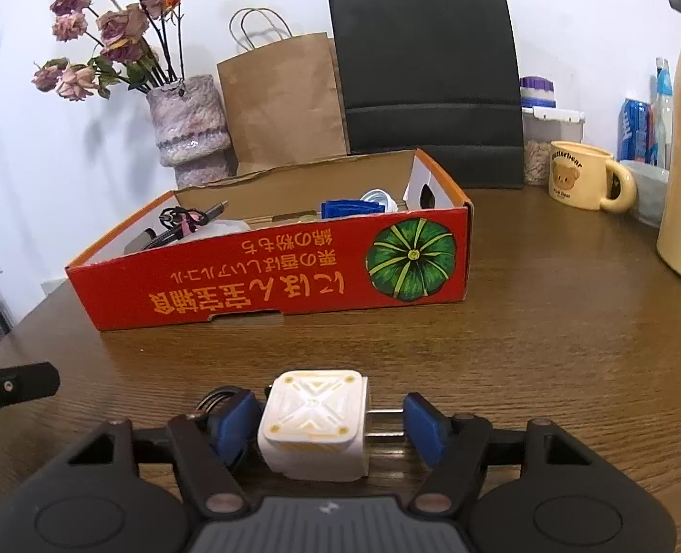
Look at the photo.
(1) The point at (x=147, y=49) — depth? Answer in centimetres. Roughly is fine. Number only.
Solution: 42
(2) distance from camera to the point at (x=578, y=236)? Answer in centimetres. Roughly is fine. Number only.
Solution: 32
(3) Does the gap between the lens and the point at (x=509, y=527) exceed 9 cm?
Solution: no
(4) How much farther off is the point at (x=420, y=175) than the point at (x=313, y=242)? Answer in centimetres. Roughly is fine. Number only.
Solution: 14
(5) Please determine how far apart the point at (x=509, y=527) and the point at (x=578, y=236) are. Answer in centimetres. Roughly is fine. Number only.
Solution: 37
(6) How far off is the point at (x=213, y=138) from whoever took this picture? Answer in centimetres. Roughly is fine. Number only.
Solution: 55
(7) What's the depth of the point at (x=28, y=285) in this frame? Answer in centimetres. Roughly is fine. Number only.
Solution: 100
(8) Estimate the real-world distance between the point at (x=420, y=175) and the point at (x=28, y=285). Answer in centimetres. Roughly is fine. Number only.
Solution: 147
